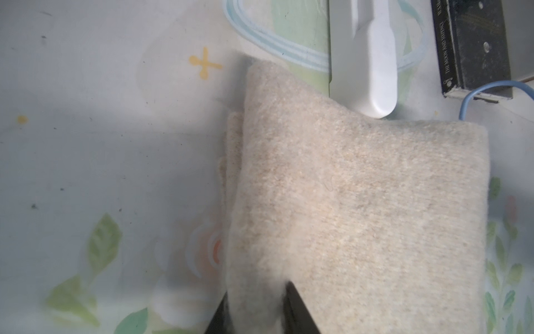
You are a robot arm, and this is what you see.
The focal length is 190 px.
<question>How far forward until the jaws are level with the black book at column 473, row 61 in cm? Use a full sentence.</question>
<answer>The approach-axis offset between the TCP and the black book at column 473, row 61 is 22.7 centimeters.</answer>
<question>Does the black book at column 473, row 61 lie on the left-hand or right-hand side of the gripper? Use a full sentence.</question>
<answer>In the photo, the black book at column 473, row 61 is found to the right of the gripper.</answer>
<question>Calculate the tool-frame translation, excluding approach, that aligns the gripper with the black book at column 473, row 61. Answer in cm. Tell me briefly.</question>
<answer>You'd move 28.5 centimeters to the right and 10.6 centimeters up.</answer>
